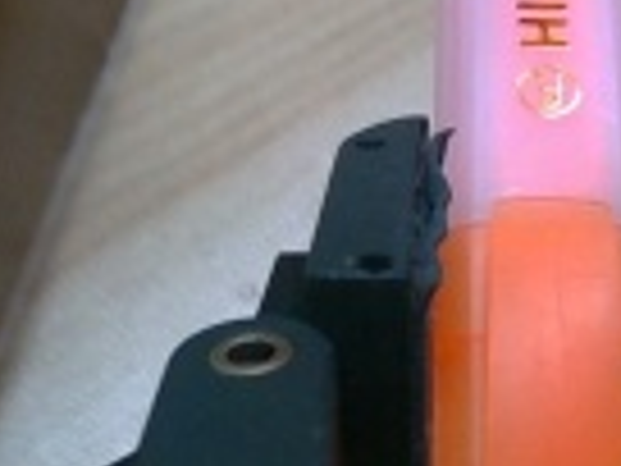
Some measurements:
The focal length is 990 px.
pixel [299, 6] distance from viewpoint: 0.195m.
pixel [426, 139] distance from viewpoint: 0.104m.
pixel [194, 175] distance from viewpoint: 0.170m.
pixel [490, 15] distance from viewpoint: 0.103m.
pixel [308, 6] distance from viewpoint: 0.196m.
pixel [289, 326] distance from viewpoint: 0.081m.
